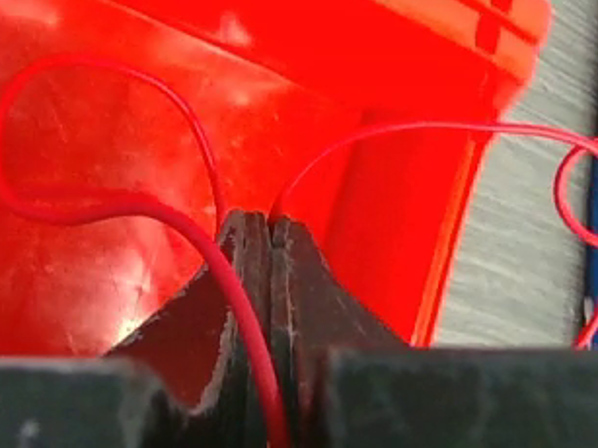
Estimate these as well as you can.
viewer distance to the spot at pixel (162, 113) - 20.7cm.
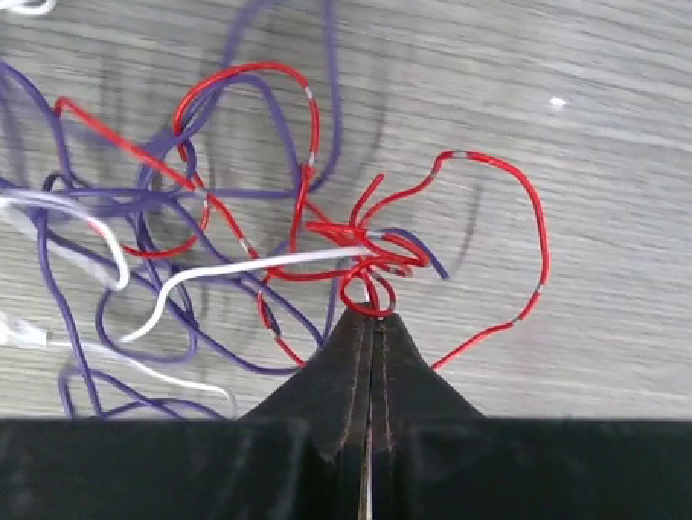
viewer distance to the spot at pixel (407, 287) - 17.9cm.
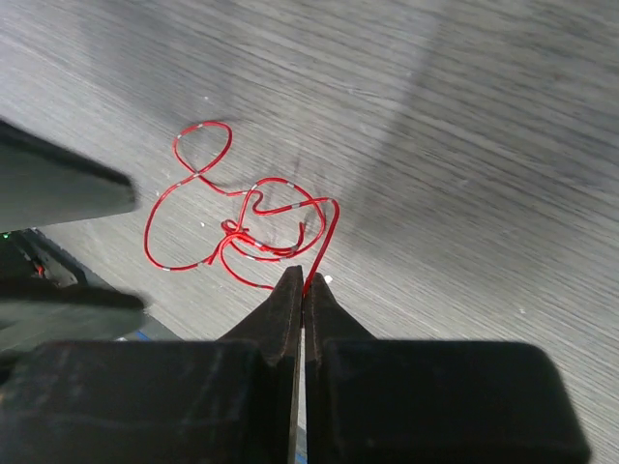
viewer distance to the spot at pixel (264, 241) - 19.0cm.
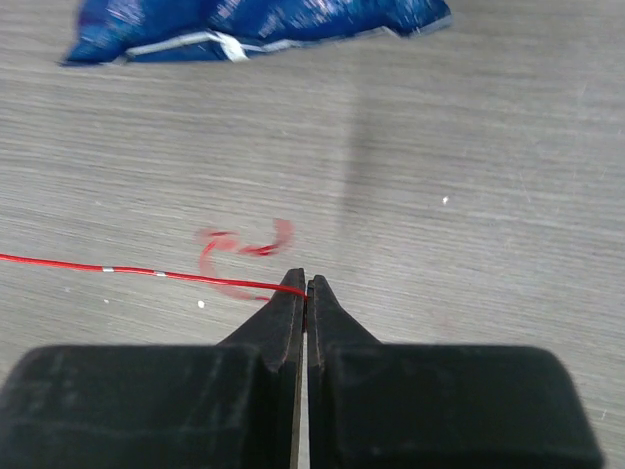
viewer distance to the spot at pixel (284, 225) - 23.1cm.
